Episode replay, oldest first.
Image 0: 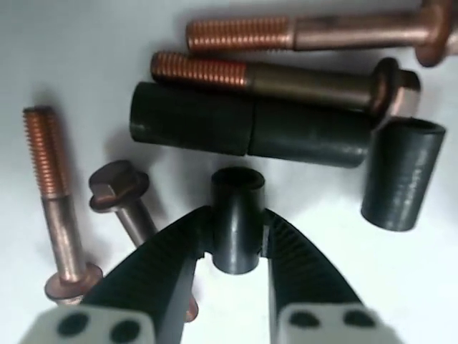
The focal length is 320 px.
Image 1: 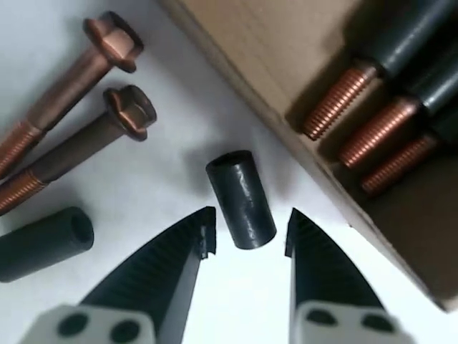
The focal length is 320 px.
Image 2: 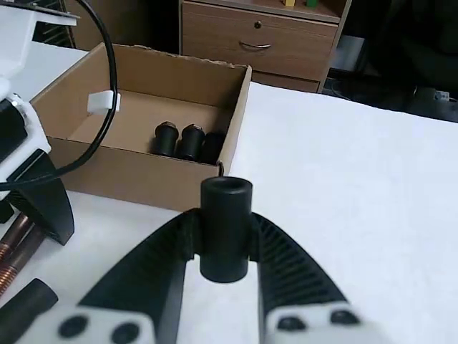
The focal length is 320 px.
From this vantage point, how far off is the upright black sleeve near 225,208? ~4.7 inches.
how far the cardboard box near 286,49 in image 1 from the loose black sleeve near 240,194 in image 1 ~2.2 inches.
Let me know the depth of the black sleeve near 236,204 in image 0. ~4.1 inches.
